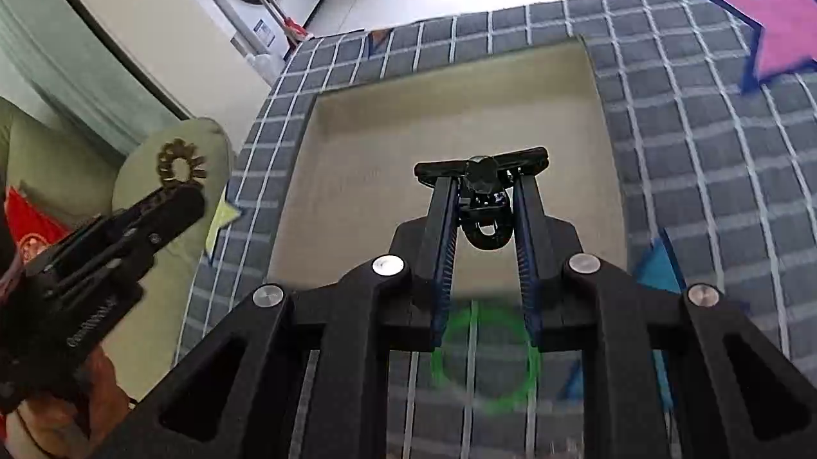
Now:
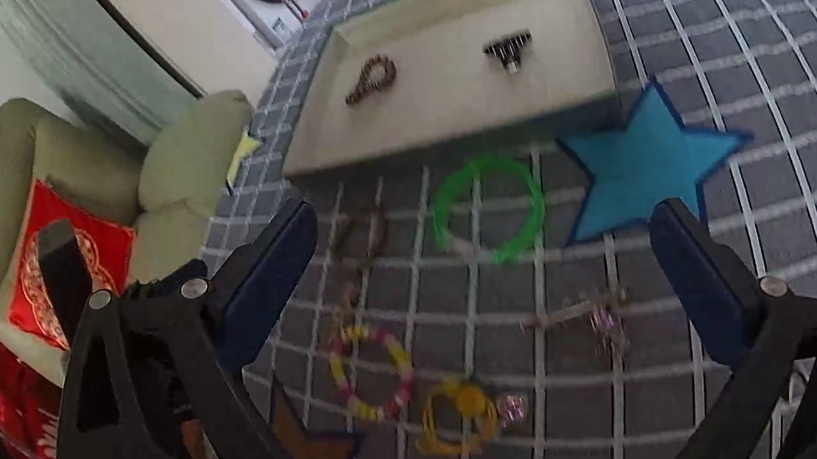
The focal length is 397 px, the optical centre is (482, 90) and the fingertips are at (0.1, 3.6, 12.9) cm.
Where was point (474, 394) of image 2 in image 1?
out of view
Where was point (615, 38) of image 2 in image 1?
[629, 176]
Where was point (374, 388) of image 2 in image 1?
out of view
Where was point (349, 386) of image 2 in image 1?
out of view
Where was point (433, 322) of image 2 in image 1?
[429, 449]
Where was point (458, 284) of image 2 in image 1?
[453, 421]
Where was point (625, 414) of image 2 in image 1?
out of view
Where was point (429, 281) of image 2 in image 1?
[424, 413]
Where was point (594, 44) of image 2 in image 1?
[607, 182]
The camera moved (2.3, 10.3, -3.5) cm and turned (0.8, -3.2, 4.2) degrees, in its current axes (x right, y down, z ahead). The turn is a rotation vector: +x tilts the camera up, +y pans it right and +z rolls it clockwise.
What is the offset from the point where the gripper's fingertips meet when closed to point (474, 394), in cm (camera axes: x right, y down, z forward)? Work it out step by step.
Same point in image 1: out of view, so can't triangulate
Depth by eye ≈ 16.8 cm
Right of the camera ≈ -0.4 cm
Down from the camera ≈ 16.4 cm
Offset = (right, down, depth) - fingertips = (-0.4, 16.4, 16.8) - (0.1, 3.6, 12.9) = (-0.5, 12.8, 3.9) cm
Is that point where the fingertips would close? no
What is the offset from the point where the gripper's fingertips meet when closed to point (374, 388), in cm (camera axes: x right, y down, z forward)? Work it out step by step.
Same point in image 1: out of view, so can't triangulate
Depth by eye ≈ 19.8 cm
Right of the camera ≈ -7.0 cm
Down from the camera ≈ 19.5 cm
Offset = (right, down, depth) - fingertips = (-7.0, 19.5, 19.8) - (0.1, 3.6, 12.9) = (-7.1, 15.9, 6.9) cm
Is that point where the fingertips would close? no
